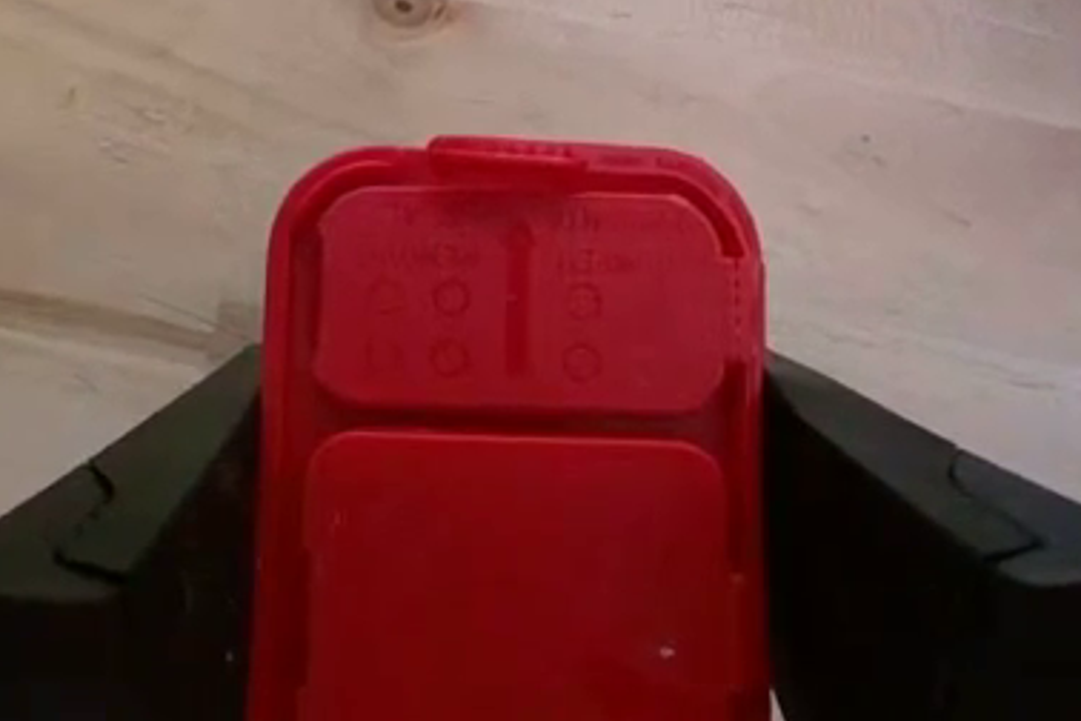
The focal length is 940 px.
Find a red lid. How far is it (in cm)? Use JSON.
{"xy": [513, 539], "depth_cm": 8.4}
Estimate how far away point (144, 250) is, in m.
0.171
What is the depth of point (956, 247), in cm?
16.9
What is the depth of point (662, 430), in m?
0.086
